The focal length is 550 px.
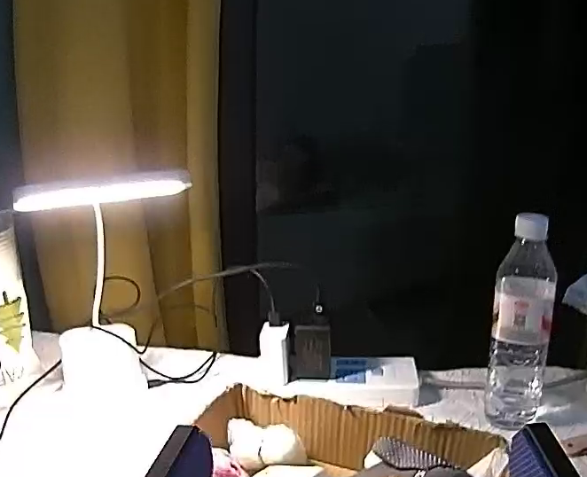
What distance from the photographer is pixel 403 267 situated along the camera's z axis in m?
1.052

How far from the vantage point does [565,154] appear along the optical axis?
102.7 centimetres

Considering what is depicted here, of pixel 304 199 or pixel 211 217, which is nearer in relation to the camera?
pixel 211 217

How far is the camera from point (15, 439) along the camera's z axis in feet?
1.663

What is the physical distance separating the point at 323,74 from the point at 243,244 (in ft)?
1.108

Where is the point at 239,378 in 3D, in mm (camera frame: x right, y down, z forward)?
(-67, 168, 649)

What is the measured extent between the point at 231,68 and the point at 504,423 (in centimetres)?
70.9

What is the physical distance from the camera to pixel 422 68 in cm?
95.8

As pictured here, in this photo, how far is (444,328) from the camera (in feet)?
3.599

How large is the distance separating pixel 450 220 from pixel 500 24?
405 millimetres

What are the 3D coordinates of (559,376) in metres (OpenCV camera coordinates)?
(0.332, 0.170, 0.611)

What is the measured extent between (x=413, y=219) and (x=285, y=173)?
0.858 feet

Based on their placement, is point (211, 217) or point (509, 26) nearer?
point (211, 217)

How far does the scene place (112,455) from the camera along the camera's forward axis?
0.496 meters

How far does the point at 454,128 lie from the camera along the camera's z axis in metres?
0.992

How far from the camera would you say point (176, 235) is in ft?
2.600

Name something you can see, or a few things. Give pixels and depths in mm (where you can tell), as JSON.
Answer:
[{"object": "lit desk lamp", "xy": [103, 191], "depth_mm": 442}, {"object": "water bottle", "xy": [521, 324]}]
